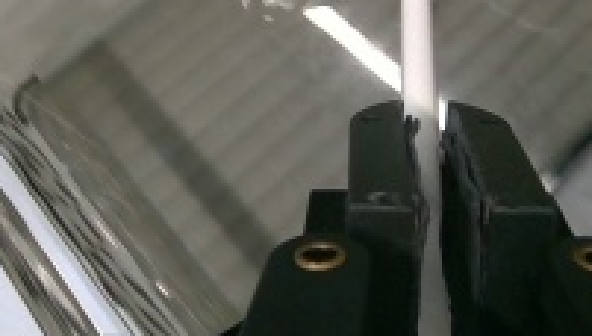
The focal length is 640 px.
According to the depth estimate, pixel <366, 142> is 88 millimeters from the camera.
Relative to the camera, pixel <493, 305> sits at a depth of 74 millimeters.
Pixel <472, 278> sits 77 millimeters from the camera.
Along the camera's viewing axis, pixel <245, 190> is 205 millimeters out.
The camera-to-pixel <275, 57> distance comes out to 216 millimeters.
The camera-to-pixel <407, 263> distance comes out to 75 millimeters.
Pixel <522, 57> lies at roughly 200 millimeters from the camera.
